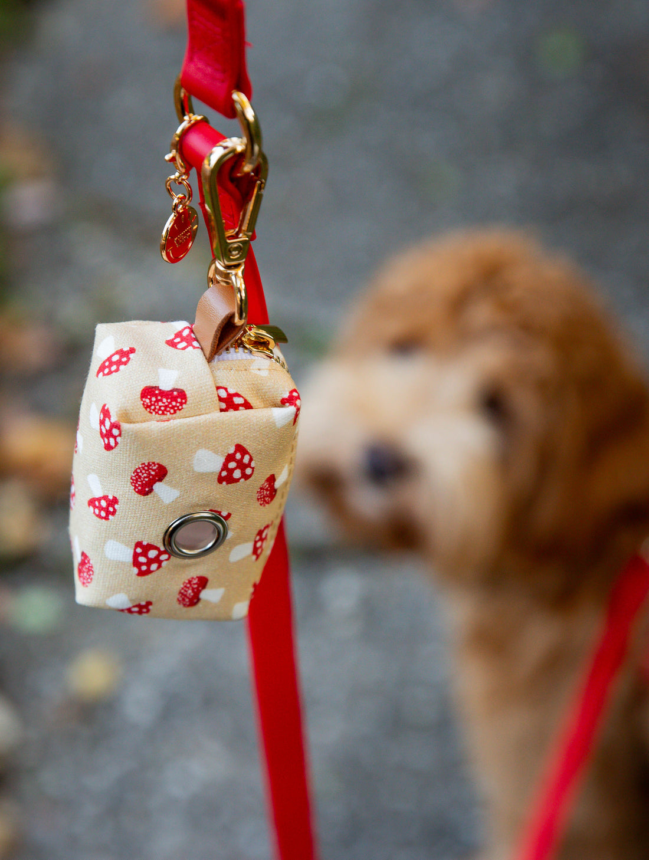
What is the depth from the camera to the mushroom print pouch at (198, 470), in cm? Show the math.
Opposite edges: (183, 321), (183, 618)
Physical span across the line of sight ≈ 7.8 cm
Span in the image = 618 - 321 = 297 px
Focal length ≈ 2270 px
Depth = focal length · physical span / span in the image = 2270 · 7.8 / 297 = 59.6 cm
